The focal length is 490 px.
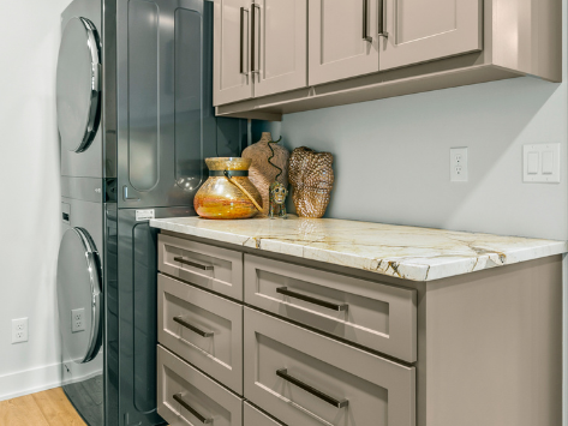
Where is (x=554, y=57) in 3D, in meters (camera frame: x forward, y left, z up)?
(1.26, -0.74, 0.43)

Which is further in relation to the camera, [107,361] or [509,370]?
[107,361]

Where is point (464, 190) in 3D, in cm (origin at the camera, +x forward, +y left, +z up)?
(154, -59, 7)

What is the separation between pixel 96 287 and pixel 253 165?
0.84 metres

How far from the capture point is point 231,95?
2066 mm

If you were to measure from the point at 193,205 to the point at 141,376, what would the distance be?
74 centimetres

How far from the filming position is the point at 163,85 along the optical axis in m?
2.08

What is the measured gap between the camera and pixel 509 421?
1.15 m

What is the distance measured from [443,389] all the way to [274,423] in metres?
0.56

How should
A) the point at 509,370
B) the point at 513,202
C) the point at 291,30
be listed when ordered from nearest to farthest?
1. the point at 509,370
2. the point at 513,202
3. the point at 291,30

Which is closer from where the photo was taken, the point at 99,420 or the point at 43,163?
the point at 99,420

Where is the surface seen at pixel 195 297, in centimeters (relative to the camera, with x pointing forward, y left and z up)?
(177, 31, -30)

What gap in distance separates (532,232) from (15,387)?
2447mm

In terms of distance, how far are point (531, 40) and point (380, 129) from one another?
2.37 feet

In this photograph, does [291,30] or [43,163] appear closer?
[291,30]

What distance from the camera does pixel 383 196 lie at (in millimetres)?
1857

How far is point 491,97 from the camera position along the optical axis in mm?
1453

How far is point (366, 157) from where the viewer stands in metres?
1.93

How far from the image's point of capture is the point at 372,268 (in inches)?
39.9

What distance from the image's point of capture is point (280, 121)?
8.01 feet

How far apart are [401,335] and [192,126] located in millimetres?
1502

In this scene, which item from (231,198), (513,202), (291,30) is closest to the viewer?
(513,202)

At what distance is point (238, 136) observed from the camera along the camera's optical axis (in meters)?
2.37
